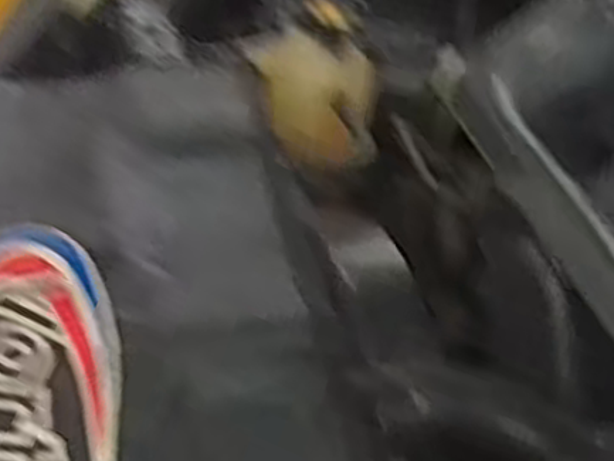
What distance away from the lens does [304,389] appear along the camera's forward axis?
57.4 centimetres

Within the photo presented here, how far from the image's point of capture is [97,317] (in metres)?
0.609

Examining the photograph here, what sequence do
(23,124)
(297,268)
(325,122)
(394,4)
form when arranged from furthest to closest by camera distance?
(394,4) → (325,122) → (23,124) → (297,268)

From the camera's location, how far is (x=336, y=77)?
93.0 cm

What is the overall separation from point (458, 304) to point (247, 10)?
45.9 centimetres

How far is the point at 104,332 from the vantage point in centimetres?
59.8

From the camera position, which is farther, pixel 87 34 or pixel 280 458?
pixel 87 34

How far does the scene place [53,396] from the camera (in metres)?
0.572

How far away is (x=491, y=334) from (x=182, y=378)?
339 mm

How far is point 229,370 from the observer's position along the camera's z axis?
1.901 feet

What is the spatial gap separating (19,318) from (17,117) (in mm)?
249

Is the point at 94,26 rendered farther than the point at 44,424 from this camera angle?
Yes

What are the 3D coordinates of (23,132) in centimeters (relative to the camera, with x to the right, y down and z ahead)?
(-21.7, -7.5, 80.1)

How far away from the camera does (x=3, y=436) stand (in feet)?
1.811

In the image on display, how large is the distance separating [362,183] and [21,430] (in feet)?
1.530

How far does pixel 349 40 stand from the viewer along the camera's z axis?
94.5 cm

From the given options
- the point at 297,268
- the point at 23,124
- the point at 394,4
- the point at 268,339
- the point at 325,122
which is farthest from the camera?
the point at 394,4

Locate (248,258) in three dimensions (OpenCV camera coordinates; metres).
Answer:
(-0.037, 0.018, 0.659)

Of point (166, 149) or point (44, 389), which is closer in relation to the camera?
point (44, 389)

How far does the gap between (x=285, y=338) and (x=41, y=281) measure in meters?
0.155

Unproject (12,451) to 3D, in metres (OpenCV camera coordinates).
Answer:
(-0.153, 0.114, 0.545)

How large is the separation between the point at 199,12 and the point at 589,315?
2.062ft

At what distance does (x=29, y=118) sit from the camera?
81.3cm
